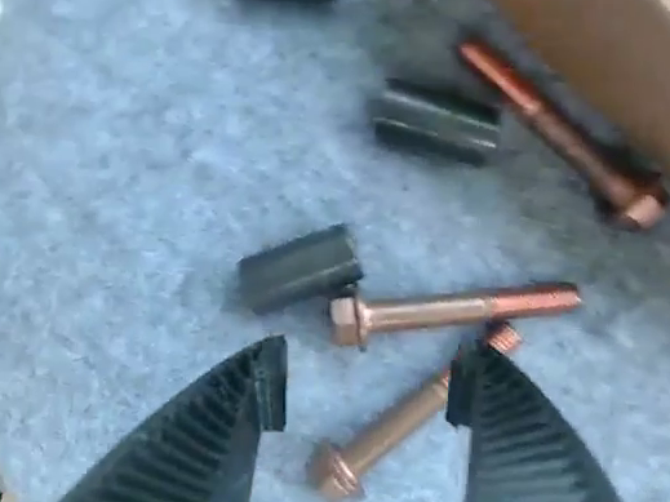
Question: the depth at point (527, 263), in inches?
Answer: 7.3 in

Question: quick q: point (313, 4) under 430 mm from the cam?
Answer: yep

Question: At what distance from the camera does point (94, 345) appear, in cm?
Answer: 19.7 cm

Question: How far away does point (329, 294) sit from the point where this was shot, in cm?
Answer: 18.5 cm

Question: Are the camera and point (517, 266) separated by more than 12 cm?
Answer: yep

